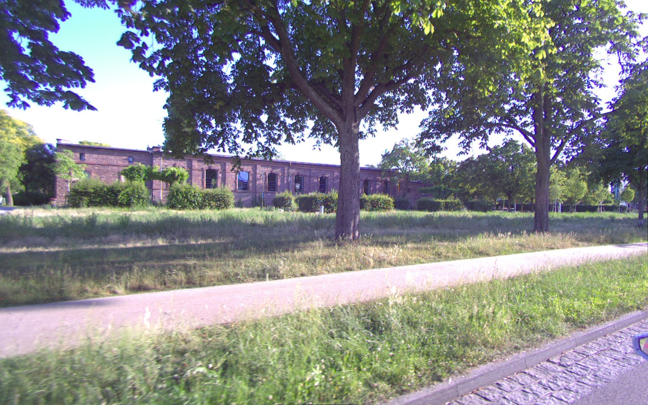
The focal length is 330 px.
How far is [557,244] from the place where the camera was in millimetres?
11138

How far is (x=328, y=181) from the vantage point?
173 feet

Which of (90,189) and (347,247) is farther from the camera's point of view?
(90,189)

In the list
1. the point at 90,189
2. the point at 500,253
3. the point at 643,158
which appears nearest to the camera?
the point at 500,253

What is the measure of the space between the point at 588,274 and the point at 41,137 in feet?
170

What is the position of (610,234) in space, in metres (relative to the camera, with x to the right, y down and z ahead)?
(11.91, 1.20, 13.93)

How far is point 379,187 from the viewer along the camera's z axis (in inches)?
2286

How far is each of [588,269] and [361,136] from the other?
27.1 feet

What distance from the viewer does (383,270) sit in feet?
23.1

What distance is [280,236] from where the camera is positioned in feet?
33.5

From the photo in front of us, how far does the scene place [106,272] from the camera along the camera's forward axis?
19.1ft

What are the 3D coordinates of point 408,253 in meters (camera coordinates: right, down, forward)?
(2.05, 1.18, 8.32)

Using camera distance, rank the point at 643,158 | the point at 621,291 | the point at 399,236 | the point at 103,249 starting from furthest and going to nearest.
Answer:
1. the point at 643,158
2. the point at 399,236
3. the point at 103,249
4. the point at 621,291

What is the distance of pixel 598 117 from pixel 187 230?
1626 centimetres

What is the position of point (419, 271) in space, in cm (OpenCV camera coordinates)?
(195, 135, 699)

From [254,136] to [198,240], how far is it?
333 cm

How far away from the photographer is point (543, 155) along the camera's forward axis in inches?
556

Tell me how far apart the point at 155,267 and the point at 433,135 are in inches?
505

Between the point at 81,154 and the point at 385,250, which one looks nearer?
the point at 385,250

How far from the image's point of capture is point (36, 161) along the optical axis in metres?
37.8

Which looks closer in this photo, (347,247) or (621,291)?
(621,291)

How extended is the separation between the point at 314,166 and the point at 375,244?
43.0 meters

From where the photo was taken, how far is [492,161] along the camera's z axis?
181ft
